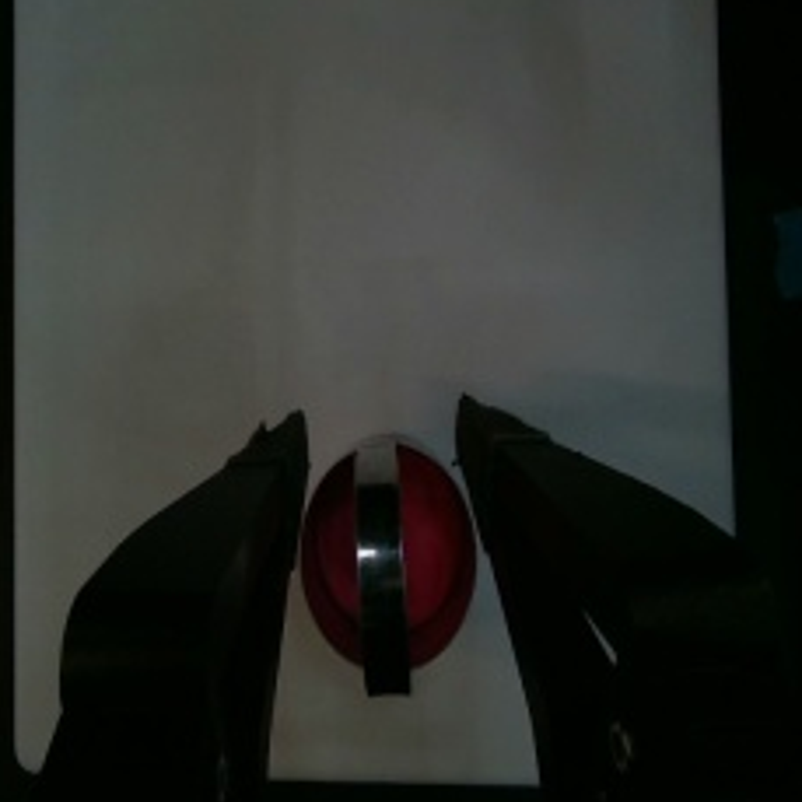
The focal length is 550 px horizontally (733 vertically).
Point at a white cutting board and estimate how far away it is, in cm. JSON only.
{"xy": [362, 180], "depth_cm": 22.2}
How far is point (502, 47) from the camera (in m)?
0.221
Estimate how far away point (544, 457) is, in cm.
10.5
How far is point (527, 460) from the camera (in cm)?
10.5
